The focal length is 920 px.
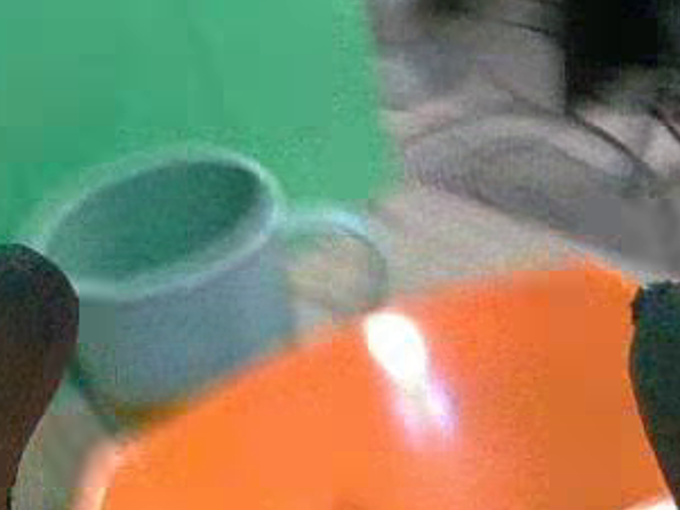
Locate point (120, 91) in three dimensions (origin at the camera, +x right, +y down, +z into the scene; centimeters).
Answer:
(-8.1, -6.1, 33.3)

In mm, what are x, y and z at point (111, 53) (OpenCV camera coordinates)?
(-83, -73, 325)

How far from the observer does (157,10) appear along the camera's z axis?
331 mm

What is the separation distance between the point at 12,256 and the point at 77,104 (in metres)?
0.249

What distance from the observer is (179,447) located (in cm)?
25.4

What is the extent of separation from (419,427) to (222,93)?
0.527 feet

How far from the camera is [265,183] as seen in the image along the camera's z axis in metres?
0.299

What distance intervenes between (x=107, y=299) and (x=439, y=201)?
0.222m

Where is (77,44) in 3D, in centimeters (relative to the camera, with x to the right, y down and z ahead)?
(-9.3, -7.5, 31.6)

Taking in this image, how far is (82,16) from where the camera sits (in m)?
0.314

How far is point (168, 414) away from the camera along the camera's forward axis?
0.297m

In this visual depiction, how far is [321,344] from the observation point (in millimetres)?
272

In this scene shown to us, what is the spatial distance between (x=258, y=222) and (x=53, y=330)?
19.6 cm

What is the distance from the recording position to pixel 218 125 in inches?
14.39

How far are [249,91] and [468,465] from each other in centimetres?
17.7

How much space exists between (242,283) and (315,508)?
0.071m

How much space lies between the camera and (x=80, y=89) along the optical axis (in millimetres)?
322

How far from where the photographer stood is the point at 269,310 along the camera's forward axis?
301 millimetres
